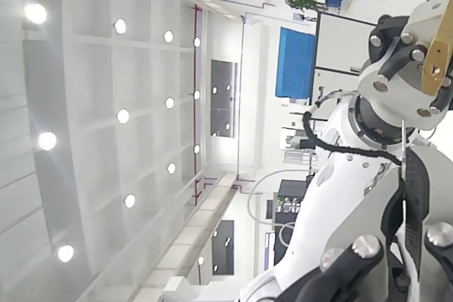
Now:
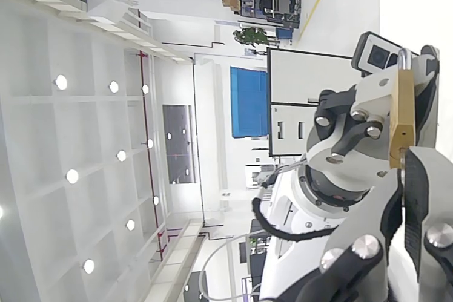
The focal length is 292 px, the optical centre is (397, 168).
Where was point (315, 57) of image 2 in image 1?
[362, 26]
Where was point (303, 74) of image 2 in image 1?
[349, 41]
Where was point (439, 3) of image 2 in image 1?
out of view
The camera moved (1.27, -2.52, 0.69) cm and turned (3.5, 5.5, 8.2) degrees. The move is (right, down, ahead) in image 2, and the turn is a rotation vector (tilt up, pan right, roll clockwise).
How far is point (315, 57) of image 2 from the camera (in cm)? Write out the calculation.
In image 1: (362, 26)
Lens distortion: small
With the camera's turn undone = (362, 26) rotated by (-3.5, -5.5, -8.2) degrees = (316, 53)
Shift in y = 53 - 57 = -4 px, too small to triangulate
Depth ~ 181.6 cm
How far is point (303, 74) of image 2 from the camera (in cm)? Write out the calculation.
In image 1: (349, 41)
Lens distortion: small
With the camera's turn undone = (349, 41) rotated by (-3.5, -5.5, -8.2) degrees = (305, 69)
Shift in y = 69 - 74 = -5 px, too small to triangulate
Depth ~ 180.4 cm
